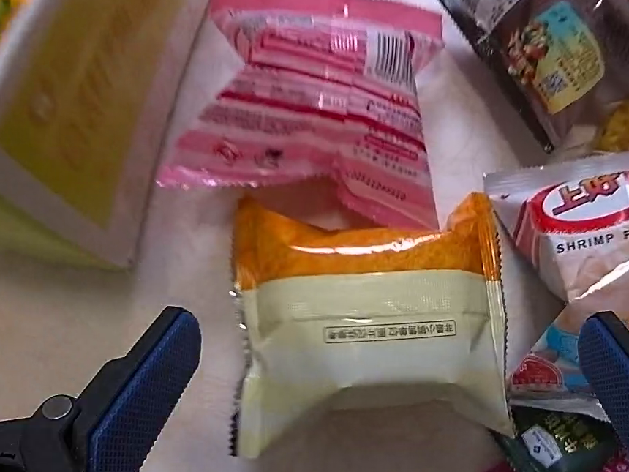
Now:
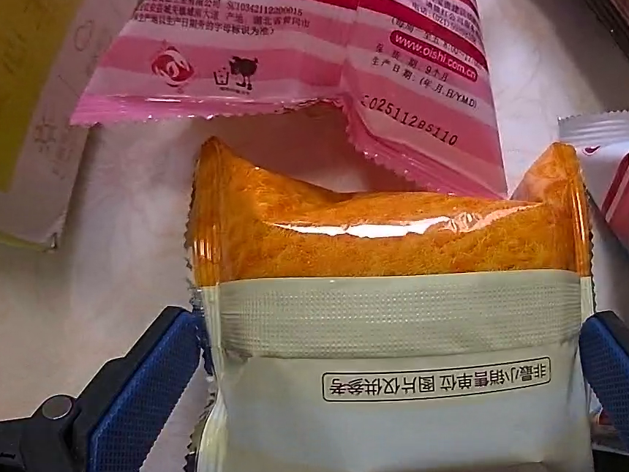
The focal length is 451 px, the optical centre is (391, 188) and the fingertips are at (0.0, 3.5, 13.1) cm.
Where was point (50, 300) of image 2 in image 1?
[117, 309]
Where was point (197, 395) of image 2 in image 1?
[238, 361]
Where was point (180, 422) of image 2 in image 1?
[227, 380]
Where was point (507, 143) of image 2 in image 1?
[442, 194]
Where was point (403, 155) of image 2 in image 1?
[372, 206]
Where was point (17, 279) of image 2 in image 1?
[87, 294]
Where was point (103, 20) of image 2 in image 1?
[157, 103]
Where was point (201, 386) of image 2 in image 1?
[240, 355]
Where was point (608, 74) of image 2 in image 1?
[522, 138]
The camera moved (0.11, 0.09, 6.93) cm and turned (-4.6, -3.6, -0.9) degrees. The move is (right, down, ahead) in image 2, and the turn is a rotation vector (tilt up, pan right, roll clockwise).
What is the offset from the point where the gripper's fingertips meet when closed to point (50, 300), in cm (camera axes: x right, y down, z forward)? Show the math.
Same point in image 1: (117, 309)
Lens distortion: too large to triangulate
Estimated depth ≈ 11.6 cm
Right of the camera ≈ -11.5 cm
Down from the camera ≈ 3.8 cm
Offset = (right, down, depth) − fingertips = (-11.5, 3.8, 11.6) − (0.0, 3.5, 13.1) = (-11.5, 0.3, -1.5) cm
Between the fingers? no
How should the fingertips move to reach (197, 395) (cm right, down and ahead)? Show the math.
Same point in image 1: (238, 361)
Lens distortion: too large to triangulate
Estimated depth ≈ 11.4 cm
Right of the camera ≈ -5.8 cm
Down from the camera ≈ 6.1 cm
Offset = (right, down, depth) − fingertips = (-5.8, 6.1, 11.4) − (0.0, 3.5, 13.1) = (-5.8, 2.6, -1.7) cm
Between the fingers? no
